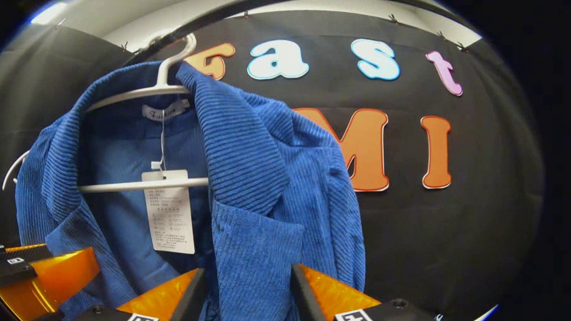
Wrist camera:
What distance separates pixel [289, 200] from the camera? Pixel [289, 200] sits about 18.0 cm away.
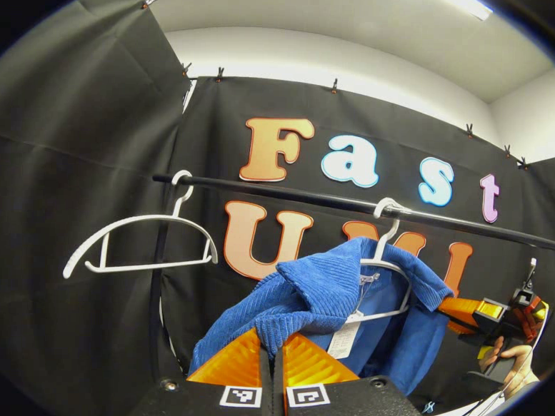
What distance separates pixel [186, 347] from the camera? Pixel [186, 347] sits about 81.2 cm away.
